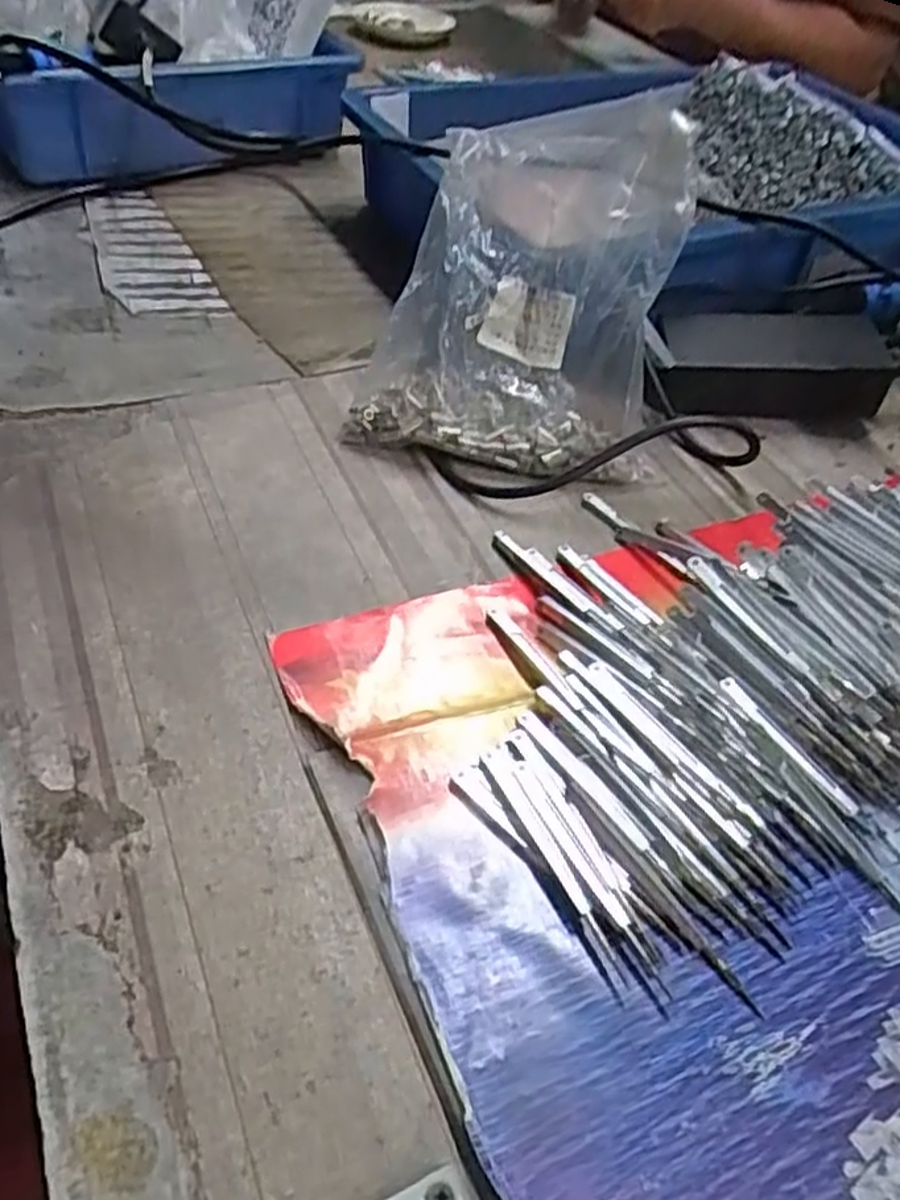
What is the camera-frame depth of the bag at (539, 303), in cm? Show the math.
Edge pixels: (619, 99), (523, 474)
True span across the view ≈ 20.4 cm
Span in the image = sqrt((619 - 523)^2 + (474 - 99)^2) = 387 px
Focal length ≈ 870 px
Depth = focal length * true span / span in the image = 870 * 20.4 / 387 = 45.9 cm
